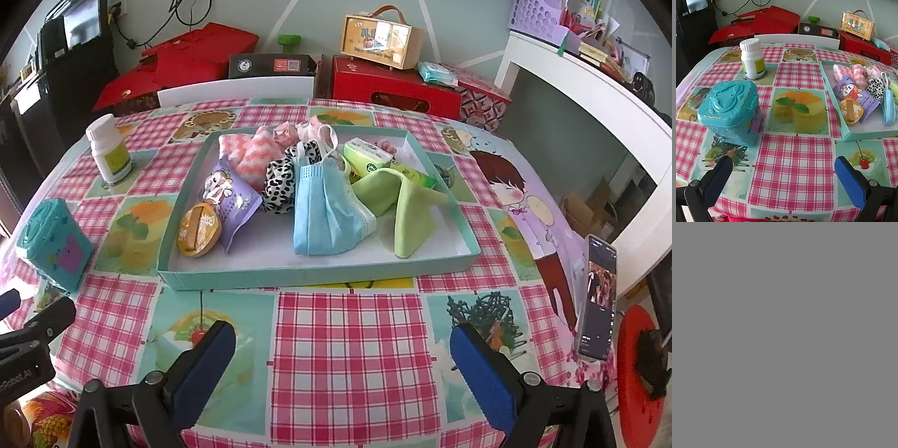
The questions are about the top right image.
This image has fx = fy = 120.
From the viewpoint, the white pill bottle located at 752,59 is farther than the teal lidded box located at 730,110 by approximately 0.133 meters.
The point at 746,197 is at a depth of 0.136 meters.
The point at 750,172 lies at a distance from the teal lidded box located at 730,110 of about 0.099 meters.
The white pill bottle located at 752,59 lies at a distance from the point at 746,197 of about 0.282 meters.
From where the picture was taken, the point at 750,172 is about 0.165 meters away.
